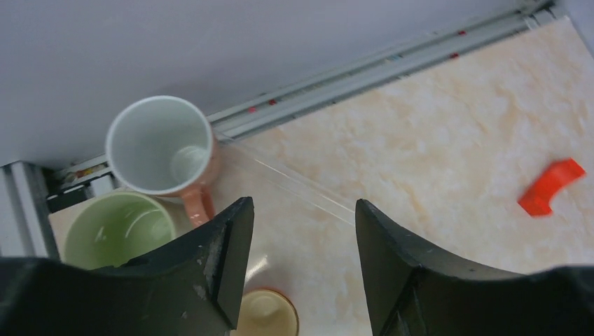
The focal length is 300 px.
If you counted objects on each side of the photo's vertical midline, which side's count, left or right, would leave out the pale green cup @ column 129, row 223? Right.
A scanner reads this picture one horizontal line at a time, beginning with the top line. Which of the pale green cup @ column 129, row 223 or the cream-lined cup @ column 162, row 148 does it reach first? The cream-lined cup.
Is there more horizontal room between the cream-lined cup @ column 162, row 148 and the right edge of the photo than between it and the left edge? Yes.
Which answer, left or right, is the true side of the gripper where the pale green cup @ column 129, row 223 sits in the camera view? Left.
